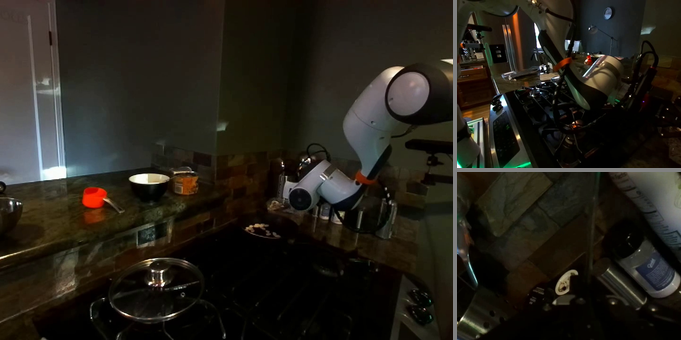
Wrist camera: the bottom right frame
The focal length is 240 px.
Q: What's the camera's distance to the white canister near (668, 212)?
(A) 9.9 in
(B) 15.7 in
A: (A)
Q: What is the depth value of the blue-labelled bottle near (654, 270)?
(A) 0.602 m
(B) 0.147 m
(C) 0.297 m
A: (C)
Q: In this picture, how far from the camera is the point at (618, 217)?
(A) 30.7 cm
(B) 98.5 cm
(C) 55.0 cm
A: (A)
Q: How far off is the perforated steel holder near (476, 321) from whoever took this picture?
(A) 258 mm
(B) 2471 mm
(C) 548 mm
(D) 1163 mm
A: (A)
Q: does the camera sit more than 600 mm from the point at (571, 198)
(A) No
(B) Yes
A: (A)
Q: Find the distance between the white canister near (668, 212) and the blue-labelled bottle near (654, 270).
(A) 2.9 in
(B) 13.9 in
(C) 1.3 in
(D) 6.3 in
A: (A)
